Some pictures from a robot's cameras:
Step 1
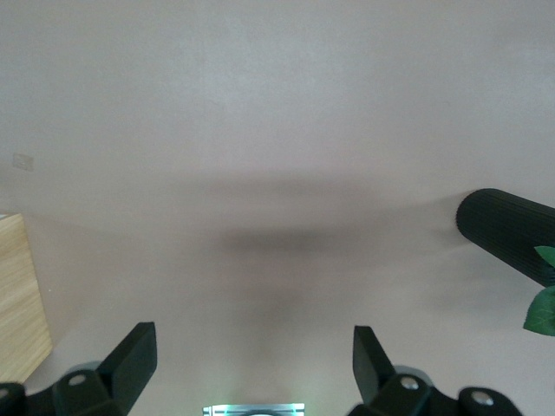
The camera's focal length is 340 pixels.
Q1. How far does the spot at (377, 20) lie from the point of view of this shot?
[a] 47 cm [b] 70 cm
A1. [a] 47 cm

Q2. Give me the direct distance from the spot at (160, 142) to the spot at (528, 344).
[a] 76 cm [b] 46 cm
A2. [a] 76 cm

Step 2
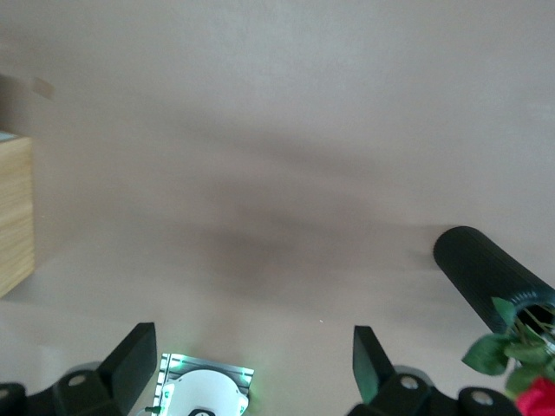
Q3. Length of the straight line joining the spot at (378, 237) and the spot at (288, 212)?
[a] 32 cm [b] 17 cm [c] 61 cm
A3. [b] 17 cm

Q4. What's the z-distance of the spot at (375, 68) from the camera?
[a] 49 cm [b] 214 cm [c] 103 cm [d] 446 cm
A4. [a] 49 cm

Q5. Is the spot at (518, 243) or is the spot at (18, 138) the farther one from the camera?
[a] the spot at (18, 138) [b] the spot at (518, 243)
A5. [b] the spot at (518, 243)

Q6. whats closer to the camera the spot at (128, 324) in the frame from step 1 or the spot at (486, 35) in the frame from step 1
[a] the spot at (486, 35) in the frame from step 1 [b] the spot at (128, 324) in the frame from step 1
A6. [a] the spot at (486, 35) in the frame from step 1

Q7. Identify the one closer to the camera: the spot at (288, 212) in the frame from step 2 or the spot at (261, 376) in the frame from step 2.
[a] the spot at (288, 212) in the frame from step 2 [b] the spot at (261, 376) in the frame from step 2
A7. [a] the spot at (288, 212) in the frame from step 2

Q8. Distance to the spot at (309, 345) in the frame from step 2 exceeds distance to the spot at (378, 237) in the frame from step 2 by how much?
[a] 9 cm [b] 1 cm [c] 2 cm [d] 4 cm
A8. [a] 9 cm

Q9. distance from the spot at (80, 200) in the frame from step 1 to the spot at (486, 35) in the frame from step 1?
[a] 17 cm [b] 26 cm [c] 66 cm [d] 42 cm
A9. [c] 66 cm

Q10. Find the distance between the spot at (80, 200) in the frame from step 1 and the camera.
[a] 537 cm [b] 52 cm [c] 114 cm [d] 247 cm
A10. [b] 52 cm

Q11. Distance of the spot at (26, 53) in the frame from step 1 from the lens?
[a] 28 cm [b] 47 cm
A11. [b] 47 cm

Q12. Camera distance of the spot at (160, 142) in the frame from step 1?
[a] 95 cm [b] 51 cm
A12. [b] 51 cm

